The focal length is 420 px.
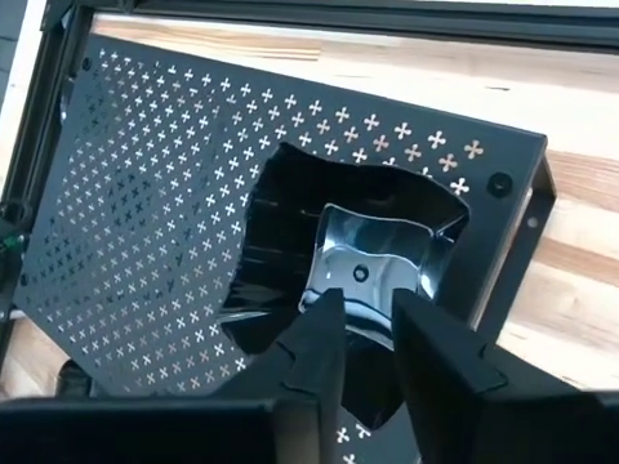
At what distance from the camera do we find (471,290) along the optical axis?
0.158 m

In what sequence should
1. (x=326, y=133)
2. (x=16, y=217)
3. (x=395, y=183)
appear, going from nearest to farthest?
(x=395, y=183), (x=326, y=133), (x=16, y=217)

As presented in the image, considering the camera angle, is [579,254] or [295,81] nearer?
[295,81]

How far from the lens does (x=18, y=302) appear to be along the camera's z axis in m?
0.329

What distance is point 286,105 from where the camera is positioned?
0.700 feet

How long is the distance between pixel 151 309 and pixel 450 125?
197 millimetres

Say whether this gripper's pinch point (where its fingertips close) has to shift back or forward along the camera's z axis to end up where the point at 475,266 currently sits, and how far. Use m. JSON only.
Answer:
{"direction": "forward", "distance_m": 0.050}

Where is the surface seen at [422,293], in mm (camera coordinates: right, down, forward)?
(45, 25, 165)

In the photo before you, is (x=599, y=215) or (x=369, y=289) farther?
(x=599, y=215)

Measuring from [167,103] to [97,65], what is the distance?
0.273ft

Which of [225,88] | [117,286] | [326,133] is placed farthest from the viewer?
[117,286]

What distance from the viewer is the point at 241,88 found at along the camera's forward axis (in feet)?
0.756

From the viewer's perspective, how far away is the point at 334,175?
168mm

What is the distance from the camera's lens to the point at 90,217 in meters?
0.292

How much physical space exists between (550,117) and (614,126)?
37 millimetres

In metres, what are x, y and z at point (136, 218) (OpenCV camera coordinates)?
(-0.109, -0.009, 0.268)

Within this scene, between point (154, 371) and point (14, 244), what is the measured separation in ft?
1.448

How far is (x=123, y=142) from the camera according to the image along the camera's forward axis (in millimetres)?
281

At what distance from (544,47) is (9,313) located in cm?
67.5

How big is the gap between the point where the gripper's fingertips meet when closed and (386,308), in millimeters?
61

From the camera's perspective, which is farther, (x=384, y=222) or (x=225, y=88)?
(x=225, y=88)

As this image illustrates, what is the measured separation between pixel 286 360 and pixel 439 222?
0.366ft

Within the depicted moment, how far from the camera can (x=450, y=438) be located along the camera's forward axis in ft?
0.219

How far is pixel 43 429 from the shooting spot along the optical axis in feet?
0.118

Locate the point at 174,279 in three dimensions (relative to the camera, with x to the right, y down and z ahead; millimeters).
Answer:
(-78, 27, 246)

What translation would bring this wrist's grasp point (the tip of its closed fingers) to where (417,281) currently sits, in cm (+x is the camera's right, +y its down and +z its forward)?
(2.7, 0.1, 5.7)

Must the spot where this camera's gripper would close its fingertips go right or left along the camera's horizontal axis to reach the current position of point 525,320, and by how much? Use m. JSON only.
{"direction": "right", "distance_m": 0.126}
